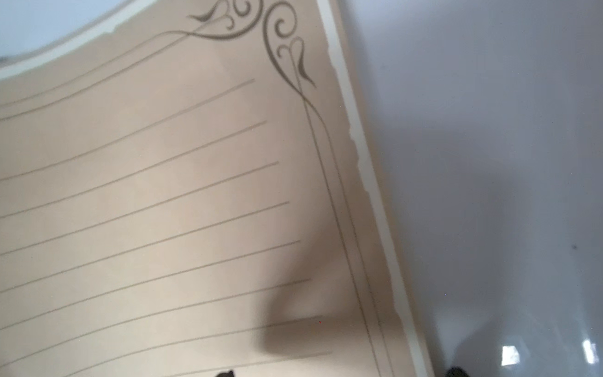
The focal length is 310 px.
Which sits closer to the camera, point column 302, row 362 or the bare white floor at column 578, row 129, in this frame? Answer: The bare white floor at column 578, row 129
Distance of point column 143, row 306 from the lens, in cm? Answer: 11.9 centimetres
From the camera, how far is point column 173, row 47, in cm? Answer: 10.3 centimetres
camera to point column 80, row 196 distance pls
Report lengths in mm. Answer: 121 millimetres
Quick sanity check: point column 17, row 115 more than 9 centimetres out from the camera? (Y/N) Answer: Y
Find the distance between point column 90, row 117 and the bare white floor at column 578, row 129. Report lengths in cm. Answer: 14.6 centimetres
